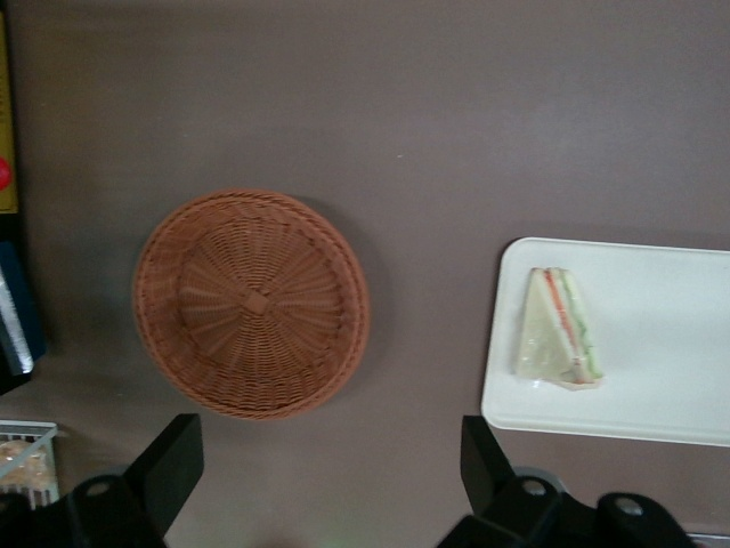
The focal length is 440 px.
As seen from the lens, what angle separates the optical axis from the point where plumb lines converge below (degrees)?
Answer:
13
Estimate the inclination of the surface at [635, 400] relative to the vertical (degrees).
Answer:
89
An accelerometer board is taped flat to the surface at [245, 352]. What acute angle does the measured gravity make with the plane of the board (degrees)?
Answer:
88
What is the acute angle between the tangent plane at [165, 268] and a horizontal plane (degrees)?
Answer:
56
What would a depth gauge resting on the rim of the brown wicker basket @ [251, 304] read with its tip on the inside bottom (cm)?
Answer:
4.5
